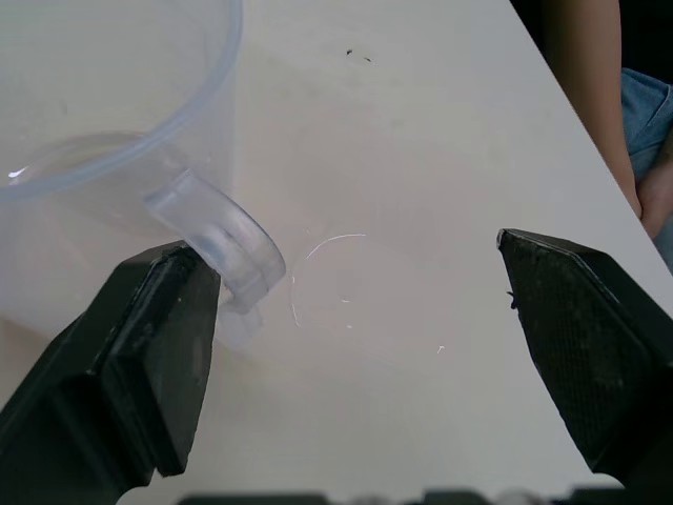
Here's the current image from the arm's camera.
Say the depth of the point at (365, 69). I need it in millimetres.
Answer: 244
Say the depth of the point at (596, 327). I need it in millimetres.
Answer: 66
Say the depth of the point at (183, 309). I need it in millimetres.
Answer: 70
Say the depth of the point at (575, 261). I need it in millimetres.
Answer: 71
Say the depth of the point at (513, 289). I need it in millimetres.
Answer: 96
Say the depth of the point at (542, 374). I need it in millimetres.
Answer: 81
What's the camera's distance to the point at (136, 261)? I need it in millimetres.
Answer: 71
